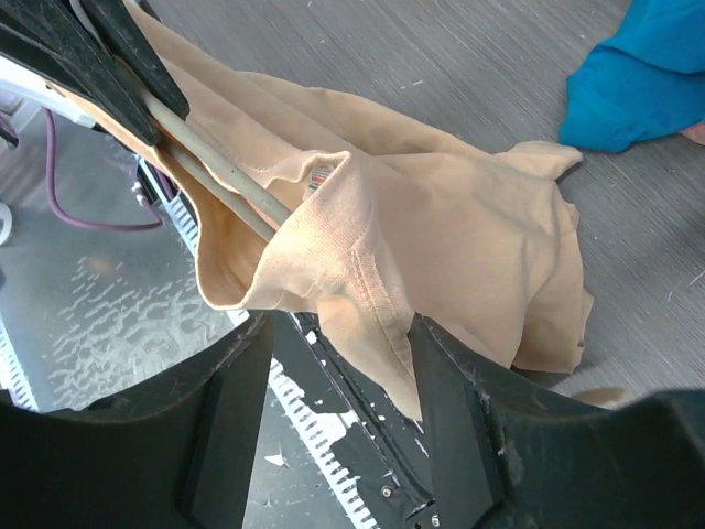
1. Tell me the distance between the camera and the surface at (369, 141). Report lengths in mm. Leave out the unit.
391
2. Give me the direct distance from the surface at (328, 251) to the surface at (499, 489). Report lengths in mm. Leave out the unit.
100
3. what depth is the surface at (293, 276) at
Report lengths in mm. Leave out the unit.
161
4. In the actual world, the surface at (461, 144) is how far from the surface at (115, 416)? Report lengths in mm. Leave out the unit.
359
5. Please tell me the depth of the surface at (328, 251) as seen from the camera. Report lengths in mm. Leave out the unit.
152
6. What's the depth of the surface at (461, 144) in this frame? Report lengths in mm. Leave out the unit.
370
7. How far does the camera sit from the surface at (376, 438)? Report lengths in mm. Leave out the unit.
450
